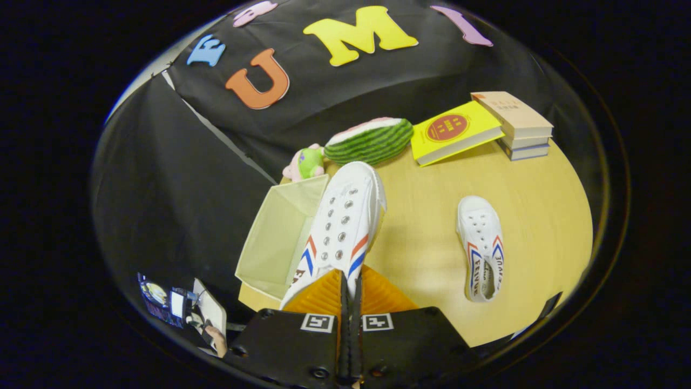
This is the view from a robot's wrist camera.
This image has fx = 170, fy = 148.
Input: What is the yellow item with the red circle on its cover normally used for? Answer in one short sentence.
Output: It is a book, which is normally used for reading.
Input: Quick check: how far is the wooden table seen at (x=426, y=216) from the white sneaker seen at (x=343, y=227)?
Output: 280mm
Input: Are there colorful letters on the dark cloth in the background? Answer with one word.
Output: Yes
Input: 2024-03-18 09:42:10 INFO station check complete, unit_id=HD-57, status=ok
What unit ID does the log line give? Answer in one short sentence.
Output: The unit ID in the log line is HD-57.
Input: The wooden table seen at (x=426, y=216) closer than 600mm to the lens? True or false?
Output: true
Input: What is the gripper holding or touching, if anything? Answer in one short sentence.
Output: The gripper appears to be holding a white shoe with red and blue stripes.
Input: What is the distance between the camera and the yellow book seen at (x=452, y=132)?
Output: 371mm
